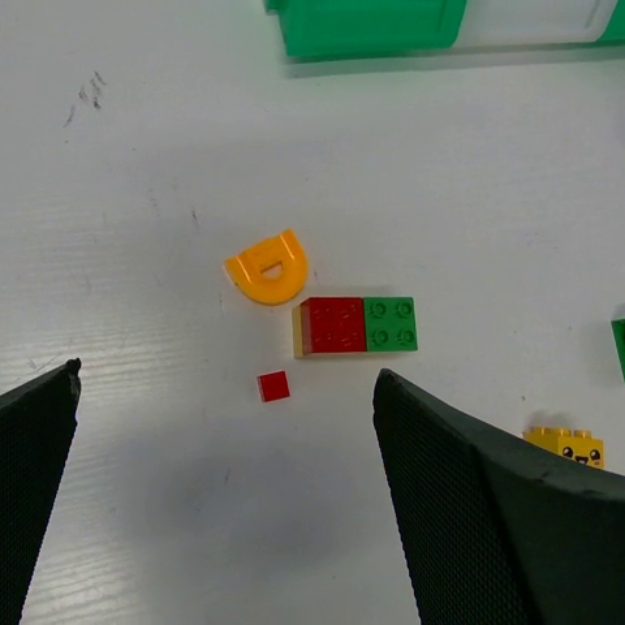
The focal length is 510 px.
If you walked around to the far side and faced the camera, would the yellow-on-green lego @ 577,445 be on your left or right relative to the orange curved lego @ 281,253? Left.
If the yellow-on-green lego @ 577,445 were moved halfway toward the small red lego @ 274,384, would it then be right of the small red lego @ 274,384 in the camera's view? Yes.
